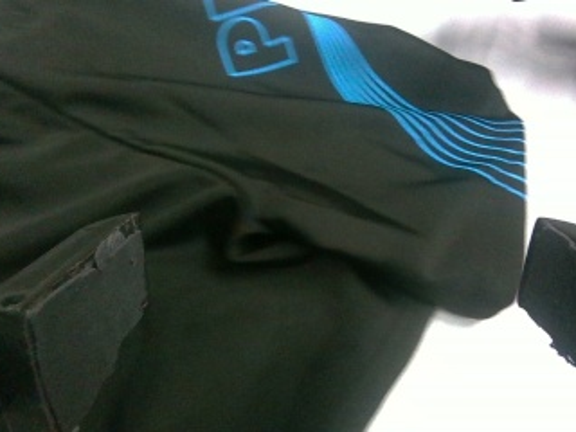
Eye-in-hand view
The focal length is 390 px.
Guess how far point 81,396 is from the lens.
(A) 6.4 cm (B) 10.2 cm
A
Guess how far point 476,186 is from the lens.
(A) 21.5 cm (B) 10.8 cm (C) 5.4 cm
A
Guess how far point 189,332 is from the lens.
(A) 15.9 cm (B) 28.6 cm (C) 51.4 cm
A
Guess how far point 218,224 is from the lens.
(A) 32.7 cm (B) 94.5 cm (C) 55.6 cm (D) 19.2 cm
D
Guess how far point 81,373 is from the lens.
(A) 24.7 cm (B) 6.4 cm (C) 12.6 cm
B
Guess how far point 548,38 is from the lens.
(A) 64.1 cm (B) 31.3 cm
B
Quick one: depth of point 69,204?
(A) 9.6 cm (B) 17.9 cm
B
